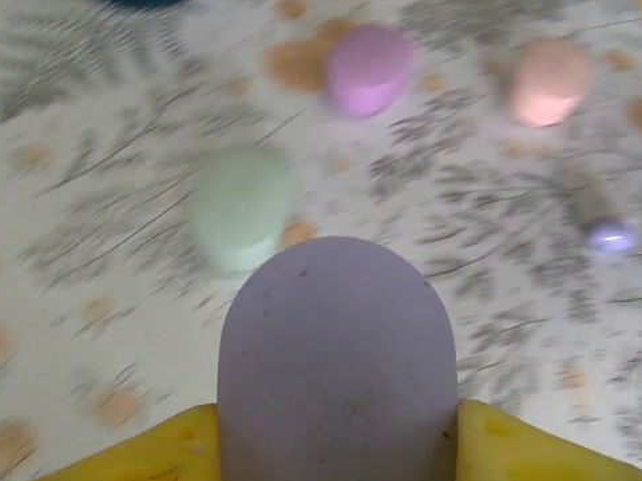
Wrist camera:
The camera sees the earbuds seen at (609, 237) at a depth of 0.251 m.
The point at (577, 193) lies at a distance from the earbuds seen at (609, 237) of about 0.034 m.
The z-distance from the camera to the lilac case seen at (336, 365) is 0.082 m.
Measured point to point, the green case seen at (244, 206) and the point at (633, 171) are 0.222 m apart.
Along the camera's viewing axis, the point at (430, 438) is 0.082 m out.
In the real scene, the lilac case seen at (336, 365) and the point at (543, 178) are separated by 0.236 m, point to point.
The depth of the green case seen at (244, 206) is 0.218 m.
